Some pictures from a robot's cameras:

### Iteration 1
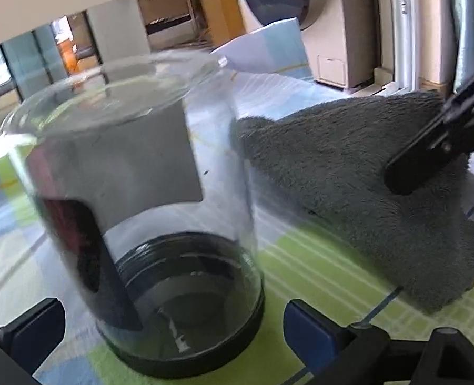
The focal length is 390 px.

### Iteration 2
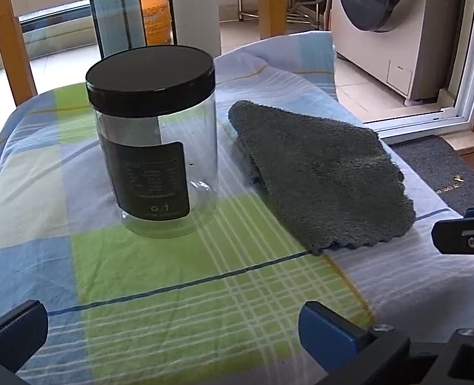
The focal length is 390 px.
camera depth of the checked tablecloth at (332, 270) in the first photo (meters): 0.206
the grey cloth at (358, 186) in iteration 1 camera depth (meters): 0.227
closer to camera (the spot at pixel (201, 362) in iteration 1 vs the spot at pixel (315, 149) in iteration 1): spot at pixel (201, 362) in iteration 1
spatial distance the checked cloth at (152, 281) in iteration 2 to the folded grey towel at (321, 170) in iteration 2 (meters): 0.159
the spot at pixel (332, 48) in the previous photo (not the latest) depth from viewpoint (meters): 1.358
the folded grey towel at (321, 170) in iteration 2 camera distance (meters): 0.315
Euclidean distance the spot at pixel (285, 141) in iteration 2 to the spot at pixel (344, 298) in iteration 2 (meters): 0.136
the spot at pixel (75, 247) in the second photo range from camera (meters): 0.276
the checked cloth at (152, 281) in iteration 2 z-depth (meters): 0.254
